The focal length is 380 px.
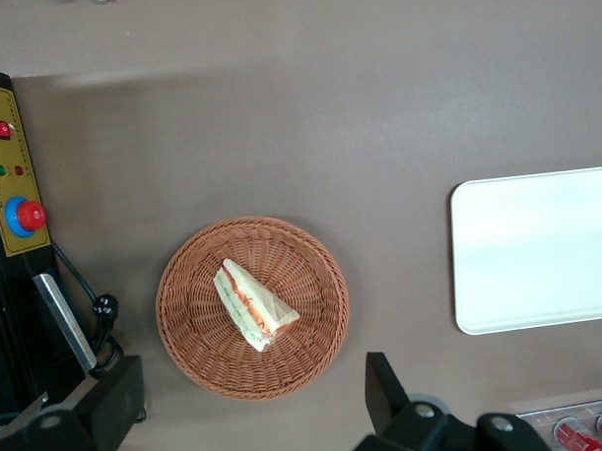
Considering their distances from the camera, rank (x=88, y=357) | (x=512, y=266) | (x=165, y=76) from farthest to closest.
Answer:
(x=512, y=266) → (x=165, y=76) → (x=88, y=357)

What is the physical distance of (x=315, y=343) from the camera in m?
0.625

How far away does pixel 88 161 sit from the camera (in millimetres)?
600

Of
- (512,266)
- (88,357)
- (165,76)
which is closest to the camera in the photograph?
(88,357)

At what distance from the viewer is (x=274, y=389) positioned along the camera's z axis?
24.13 inches

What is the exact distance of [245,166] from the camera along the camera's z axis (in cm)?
61.0

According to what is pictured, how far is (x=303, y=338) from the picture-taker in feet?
2.090

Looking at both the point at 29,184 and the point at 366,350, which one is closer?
the point at 29,184

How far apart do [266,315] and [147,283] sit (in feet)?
0.764

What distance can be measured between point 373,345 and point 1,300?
21.64 inches

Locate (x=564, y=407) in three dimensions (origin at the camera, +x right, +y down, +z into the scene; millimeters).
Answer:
(483, 334, 689)

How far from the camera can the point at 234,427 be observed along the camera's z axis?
66.8 centimetres

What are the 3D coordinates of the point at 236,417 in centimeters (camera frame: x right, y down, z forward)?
(-11.3, 33.8, 66.6)

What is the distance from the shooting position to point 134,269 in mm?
624

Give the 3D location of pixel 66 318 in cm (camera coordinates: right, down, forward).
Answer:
(-32.4, 12.9, 52.5)

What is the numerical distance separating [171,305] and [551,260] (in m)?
0.636

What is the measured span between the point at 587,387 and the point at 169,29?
94.0 centimetres

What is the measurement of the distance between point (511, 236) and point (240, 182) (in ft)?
1.515

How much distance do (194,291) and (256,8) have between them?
0.451 m

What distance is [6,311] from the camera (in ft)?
1.618

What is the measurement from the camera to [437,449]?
0.308 feet

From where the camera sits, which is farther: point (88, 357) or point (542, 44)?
point (542, 44)
